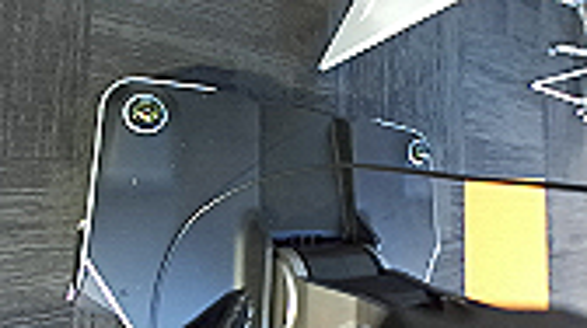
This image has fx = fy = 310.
Question: How far off is pixel [365, 61] from whoever took this picture? Roughly is fine.
Answer: Relative to the camera, pixel [365, 61] sits at a depth of 1.00 m.

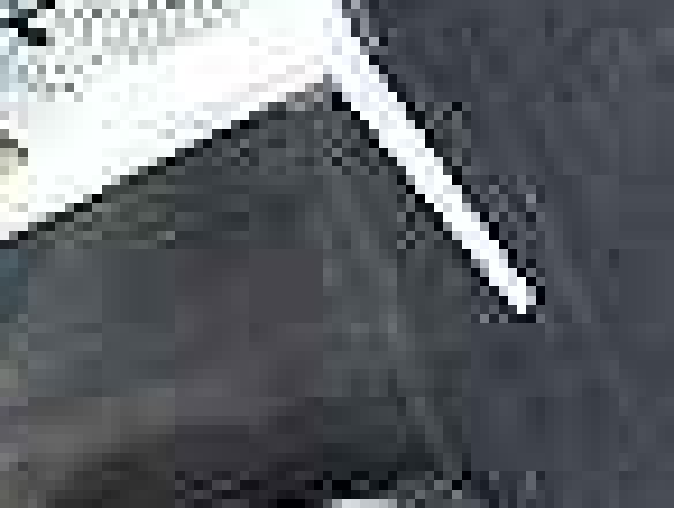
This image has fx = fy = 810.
Question: How far off is pixel [253, 87] from whoever took this picture? Roughly is fine.
Answer: Relative to the camera, pixel [253, 87] sits at a depth of 1.01 m.

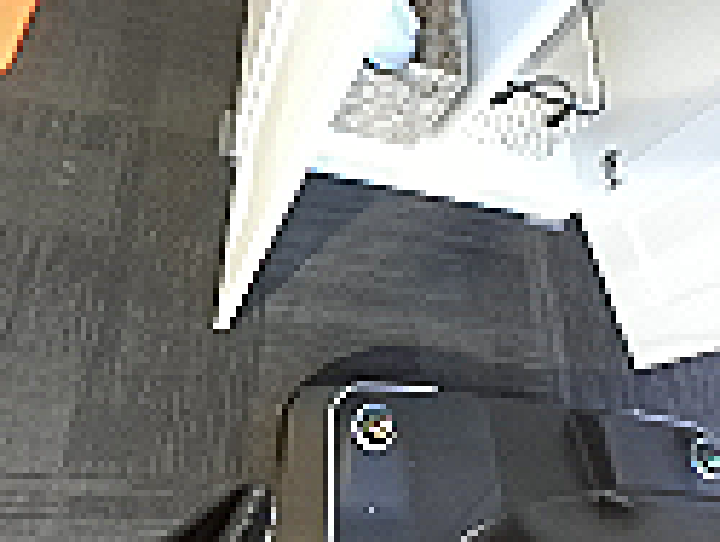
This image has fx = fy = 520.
Question: How far off is pixel [590, 296] from whoever took this picture? Roughly is fine.
Answer: Relative to the camera, pixel [590, 296] sits at a depth of 1.24 m.

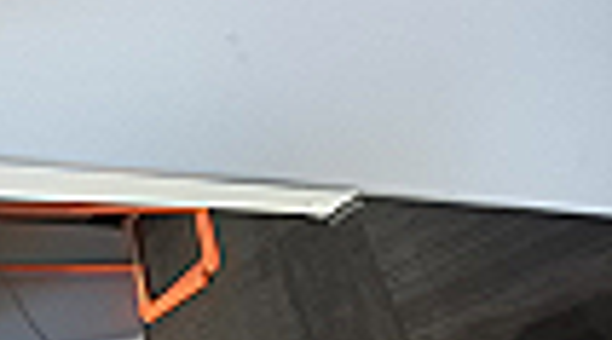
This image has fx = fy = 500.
Question: How far off is pixel [89, 279] from whoever took this picture? Roughly is fine.
Answer: Relative to the camera, pixel [89, 279] sits at a depth of 1.72 m.

